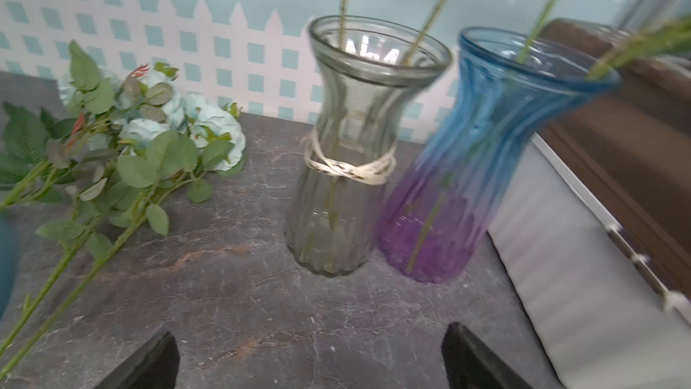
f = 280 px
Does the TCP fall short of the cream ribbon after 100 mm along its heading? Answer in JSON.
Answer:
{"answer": true}
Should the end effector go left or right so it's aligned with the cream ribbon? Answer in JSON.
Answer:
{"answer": "right"}
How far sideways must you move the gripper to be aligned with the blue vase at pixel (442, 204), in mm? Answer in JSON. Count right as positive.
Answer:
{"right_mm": 128}
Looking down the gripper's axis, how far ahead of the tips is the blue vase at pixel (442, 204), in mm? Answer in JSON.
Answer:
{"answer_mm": 170}
